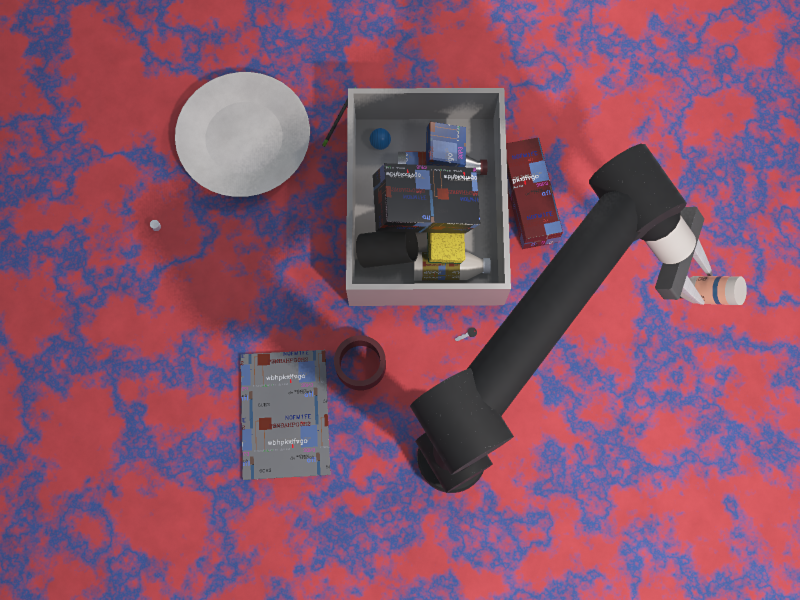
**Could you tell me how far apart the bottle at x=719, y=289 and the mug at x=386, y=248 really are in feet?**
~2.0 feet.

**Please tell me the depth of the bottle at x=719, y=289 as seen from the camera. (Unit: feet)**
~5.2 feet.

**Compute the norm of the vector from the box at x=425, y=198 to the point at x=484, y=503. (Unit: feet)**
~1.9 feet.

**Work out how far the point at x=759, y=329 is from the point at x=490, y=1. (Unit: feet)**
~2.8 feet.

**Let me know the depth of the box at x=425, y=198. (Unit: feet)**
~6.0 feet.

